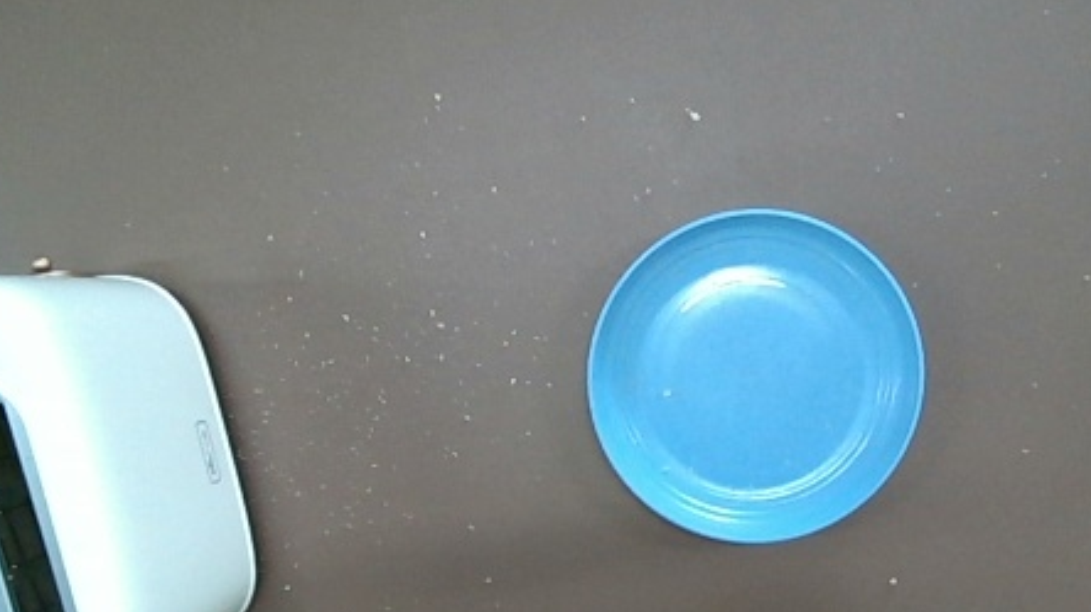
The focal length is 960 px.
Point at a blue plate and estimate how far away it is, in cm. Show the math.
Location: (758, 357)
Endpoints: (637, 495), (873, 258)
Span in pixels = √((873 - 637)² + (495 - 258)²) = 334 px
Actual span ≈ 19.6 cm
Depth = focal length × actual span / span in pixels = 960 × 19.6 / 334 = 56.3 cm
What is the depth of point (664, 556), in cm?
60.2
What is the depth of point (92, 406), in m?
0.456
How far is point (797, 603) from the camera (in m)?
0.602
